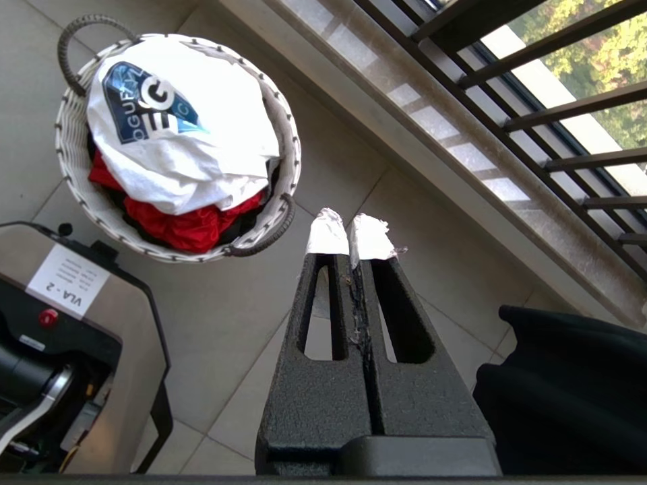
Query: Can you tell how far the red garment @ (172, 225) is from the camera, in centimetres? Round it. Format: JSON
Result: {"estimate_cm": 75}
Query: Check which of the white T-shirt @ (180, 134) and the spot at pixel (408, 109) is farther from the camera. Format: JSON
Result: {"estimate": "spot at pixel (408, 109)"}
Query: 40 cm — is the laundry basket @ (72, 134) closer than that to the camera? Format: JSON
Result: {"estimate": false}
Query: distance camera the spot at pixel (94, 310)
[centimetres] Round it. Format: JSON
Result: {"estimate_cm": 84}
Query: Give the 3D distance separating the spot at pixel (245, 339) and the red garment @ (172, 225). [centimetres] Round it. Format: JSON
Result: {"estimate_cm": 59}
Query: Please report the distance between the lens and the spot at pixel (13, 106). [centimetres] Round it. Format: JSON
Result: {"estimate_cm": 108}
